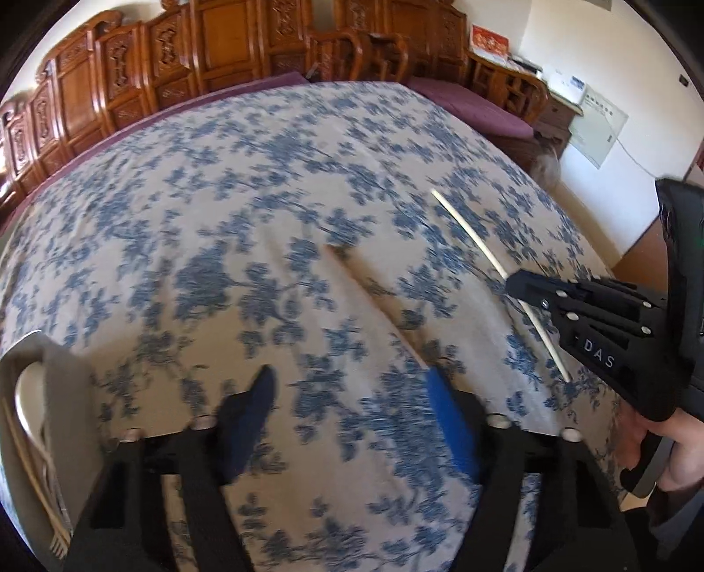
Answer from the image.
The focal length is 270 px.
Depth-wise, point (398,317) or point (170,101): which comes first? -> Point (398,317)
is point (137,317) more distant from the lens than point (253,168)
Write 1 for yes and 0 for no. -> 0
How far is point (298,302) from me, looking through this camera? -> 0.176 m
